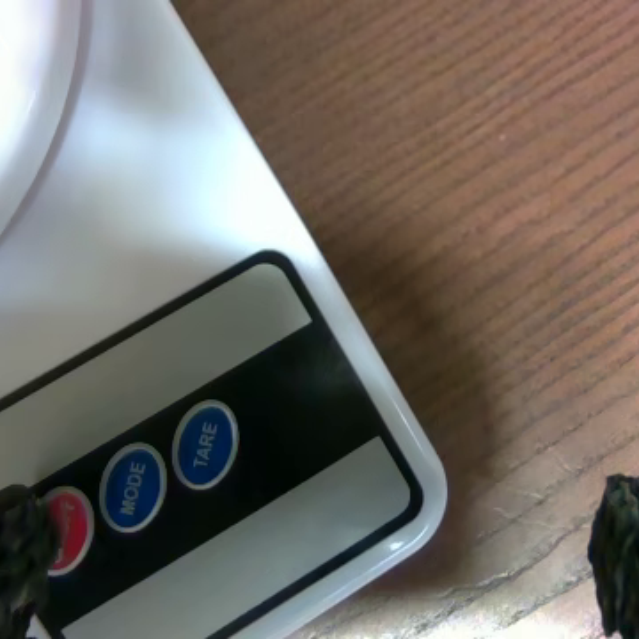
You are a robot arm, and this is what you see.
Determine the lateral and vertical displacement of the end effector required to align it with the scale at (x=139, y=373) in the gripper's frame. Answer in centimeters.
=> Left: 3.1 cm / up: 2.1 cm.
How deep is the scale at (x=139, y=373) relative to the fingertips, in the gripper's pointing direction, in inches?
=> 0.5 in.
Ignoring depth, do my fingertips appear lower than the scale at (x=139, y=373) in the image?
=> Yes.
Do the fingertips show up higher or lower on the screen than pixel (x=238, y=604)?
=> Higher.
